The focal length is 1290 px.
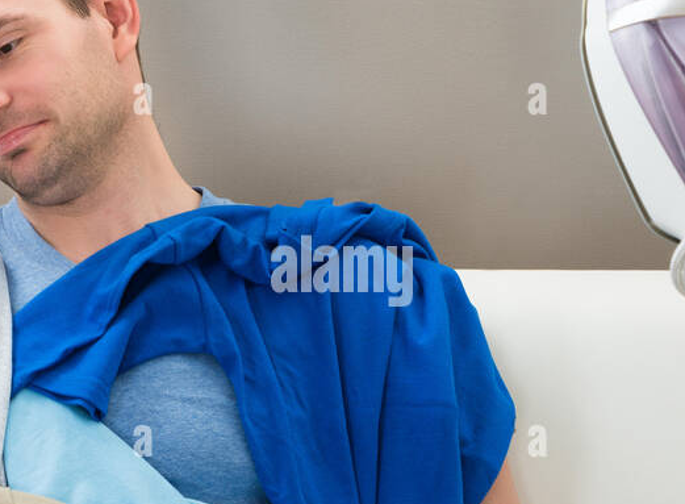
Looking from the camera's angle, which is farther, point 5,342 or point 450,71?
point 450,71

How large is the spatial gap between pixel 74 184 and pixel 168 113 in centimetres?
23

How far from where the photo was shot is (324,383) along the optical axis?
4.06ft

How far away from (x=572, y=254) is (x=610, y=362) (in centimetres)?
27

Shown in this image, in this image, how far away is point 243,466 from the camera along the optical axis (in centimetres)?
121

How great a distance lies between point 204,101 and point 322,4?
18 centimetres

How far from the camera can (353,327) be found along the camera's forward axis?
1263mm

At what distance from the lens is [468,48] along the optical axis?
4.97 ft

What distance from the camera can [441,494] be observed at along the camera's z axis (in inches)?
47.7

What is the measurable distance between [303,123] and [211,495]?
19.8 inches

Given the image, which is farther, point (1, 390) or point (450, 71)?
point (450, 71)

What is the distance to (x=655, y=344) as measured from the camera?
4.25 feet

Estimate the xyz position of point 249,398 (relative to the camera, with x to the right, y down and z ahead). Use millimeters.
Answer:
(-88, 138, 1212)

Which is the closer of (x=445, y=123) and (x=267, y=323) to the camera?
(x=267, y=323)

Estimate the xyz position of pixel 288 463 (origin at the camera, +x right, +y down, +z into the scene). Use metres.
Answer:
(-0.05, 0.20, 1.19)

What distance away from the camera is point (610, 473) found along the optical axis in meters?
1.27

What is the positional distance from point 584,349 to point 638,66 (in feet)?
1.67

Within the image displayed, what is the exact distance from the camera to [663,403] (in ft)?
4.20

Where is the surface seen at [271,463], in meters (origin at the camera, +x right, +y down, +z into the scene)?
(-0.07, 0.20, 1.19)

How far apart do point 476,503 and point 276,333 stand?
0.84ft

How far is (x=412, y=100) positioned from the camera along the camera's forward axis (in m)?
1.52
